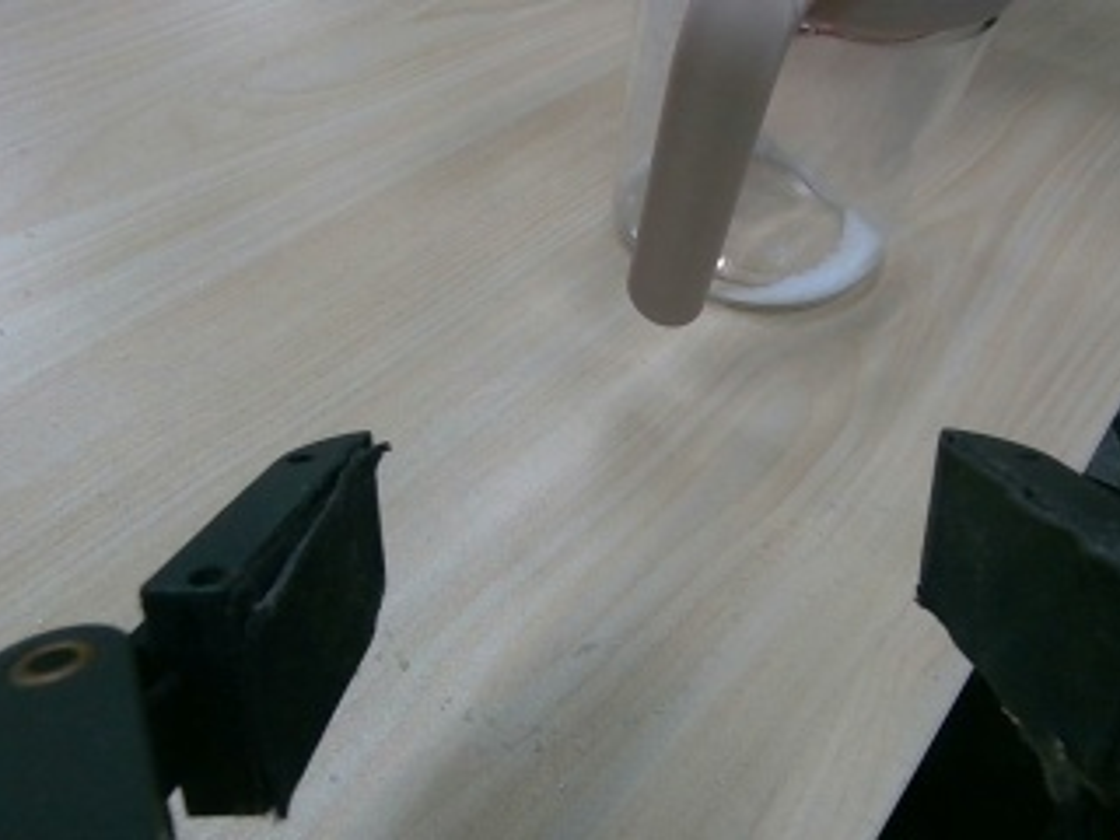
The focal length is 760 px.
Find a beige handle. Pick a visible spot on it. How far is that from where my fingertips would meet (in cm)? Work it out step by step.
Where the fingertips would meet: at (660, 470), depth ≈ 11.4 cm
Beige handle: at (750, 43), depth ≈ 12.1 cm
Ahead = object depth − fingertip depth = 12.1 − 11.4 = 0.7 cm
Right of the fingertips ≈ 1.5 cm
Down from the fingertips ≈ -6.8 cm
Distance = √(ahead² + right² + down²) = √(0.7² + 1.5² + (-6.8)²) = 7.0 cm
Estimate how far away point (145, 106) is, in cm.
22.6
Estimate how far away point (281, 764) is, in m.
0.069
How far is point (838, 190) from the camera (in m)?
0.178
